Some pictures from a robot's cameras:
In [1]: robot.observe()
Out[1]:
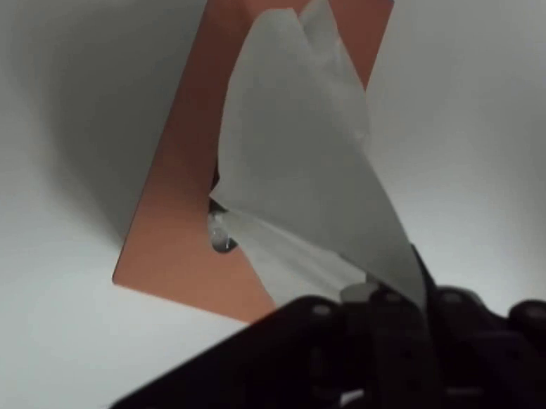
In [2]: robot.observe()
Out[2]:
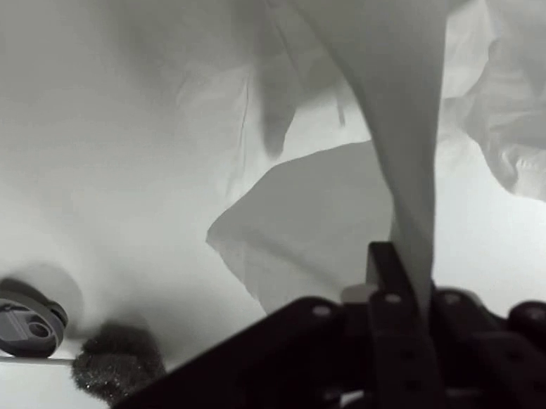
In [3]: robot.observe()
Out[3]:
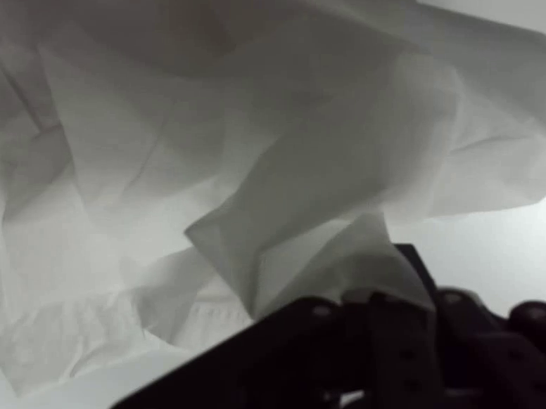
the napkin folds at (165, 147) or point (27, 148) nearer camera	napkin folds at (165, 147)
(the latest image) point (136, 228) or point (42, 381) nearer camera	point (136, 228)
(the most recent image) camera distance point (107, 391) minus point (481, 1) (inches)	3.7
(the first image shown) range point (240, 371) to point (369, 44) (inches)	11.3
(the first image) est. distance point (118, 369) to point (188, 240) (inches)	7.1
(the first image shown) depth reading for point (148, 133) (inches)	17.7
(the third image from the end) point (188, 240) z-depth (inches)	13.0
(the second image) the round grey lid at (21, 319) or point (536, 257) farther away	round grey lid at (21, 319)
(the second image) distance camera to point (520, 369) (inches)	3.6
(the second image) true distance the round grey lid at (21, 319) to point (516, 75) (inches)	19.1
